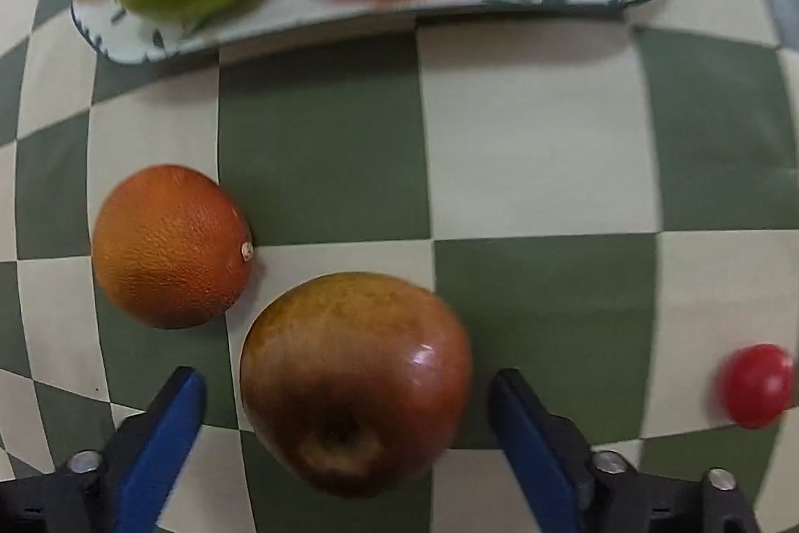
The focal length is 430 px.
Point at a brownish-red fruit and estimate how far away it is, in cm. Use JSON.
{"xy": [357, 365], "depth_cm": 8.9}
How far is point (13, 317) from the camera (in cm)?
20.6
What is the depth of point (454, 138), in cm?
13.1
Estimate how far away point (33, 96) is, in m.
0.19
